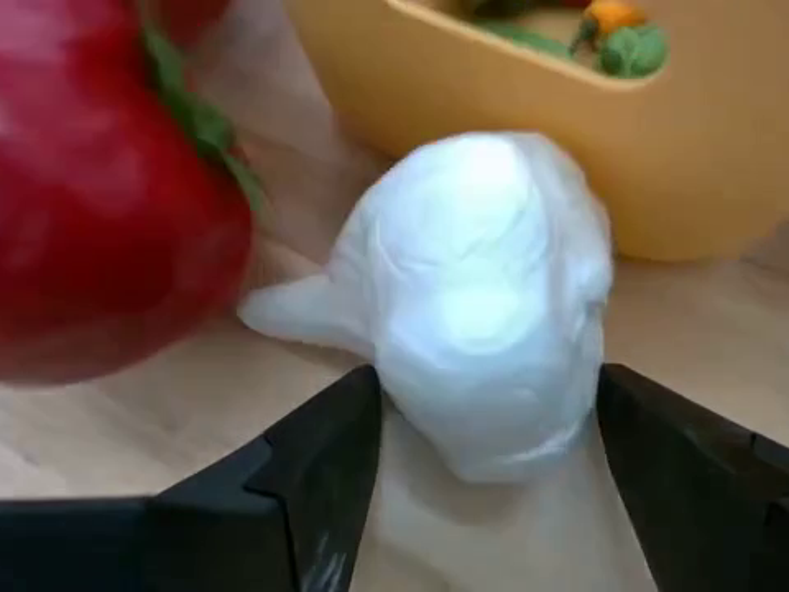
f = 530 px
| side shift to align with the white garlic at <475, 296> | left 0.005 meters |
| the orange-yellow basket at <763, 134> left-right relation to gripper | right |
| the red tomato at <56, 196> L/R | left |
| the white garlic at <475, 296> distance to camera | 0.081 meters |
